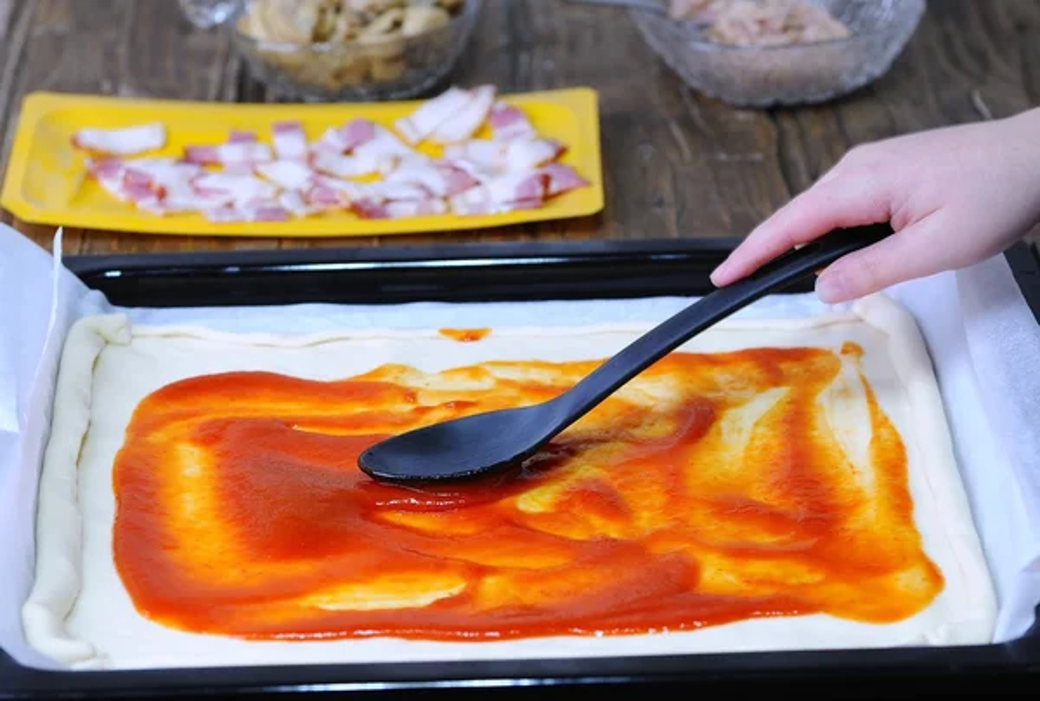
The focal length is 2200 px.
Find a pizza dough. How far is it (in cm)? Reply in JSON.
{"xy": [162, 358], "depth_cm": 96.3}
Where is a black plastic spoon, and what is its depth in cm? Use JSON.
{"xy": [560, 412], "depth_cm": 89.2}
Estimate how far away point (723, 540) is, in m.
0.86
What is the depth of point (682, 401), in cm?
94.1
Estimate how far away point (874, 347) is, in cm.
96.5
